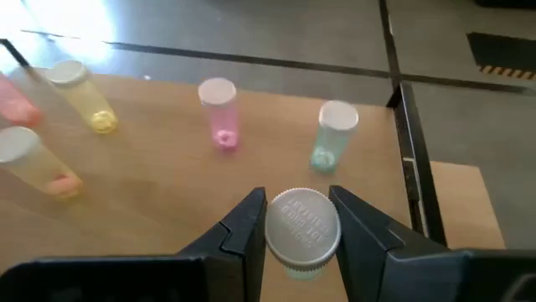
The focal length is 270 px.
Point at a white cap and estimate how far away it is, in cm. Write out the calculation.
Pixel: (337, 117)
Edge pixels: (319, 115), (358, 115)
Size in pixels = 358 − 319 = 39 px
True size ≈ 2.6 cm
Distance from the camera = focal length × true size ÷ size in pixels = 270 × 2.6 ÷ 39 = 18.0 cm
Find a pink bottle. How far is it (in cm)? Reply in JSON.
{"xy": [216, 91], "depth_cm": 19.4}
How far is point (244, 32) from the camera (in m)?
2.10
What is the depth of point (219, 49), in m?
1.98
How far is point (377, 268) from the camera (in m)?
0.06
